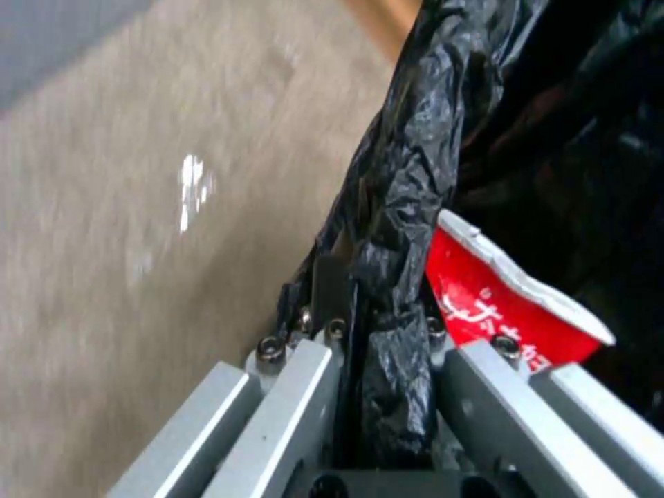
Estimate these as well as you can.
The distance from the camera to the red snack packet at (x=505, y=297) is 22.0cm.
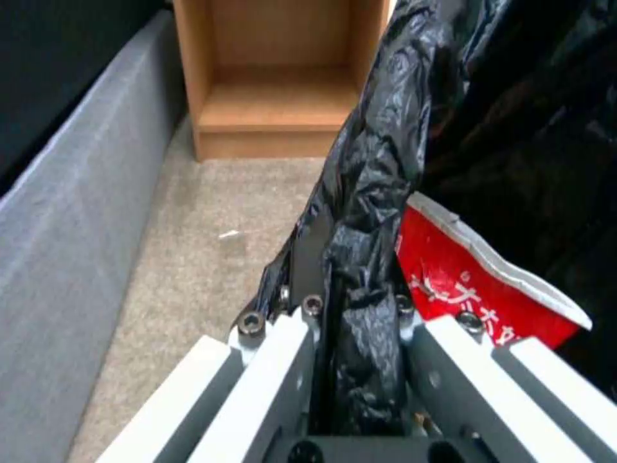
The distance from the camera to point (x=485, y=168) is 22.5cm.
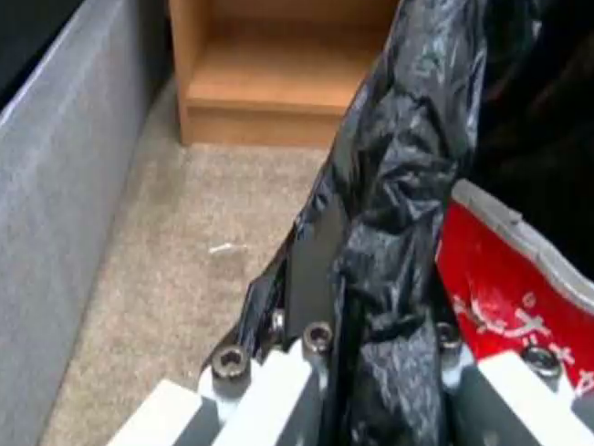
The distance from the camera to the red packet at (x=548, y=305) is 22.6cm.
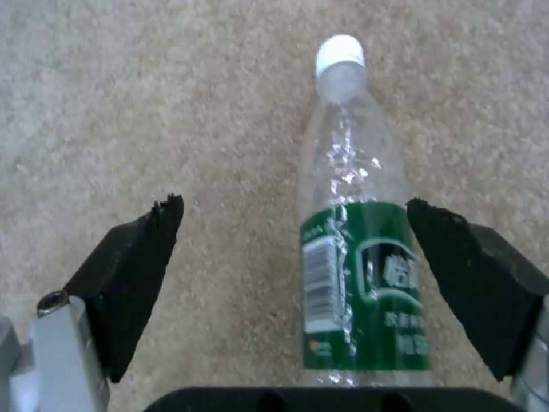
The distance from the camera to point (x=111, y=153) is 20.8cm.
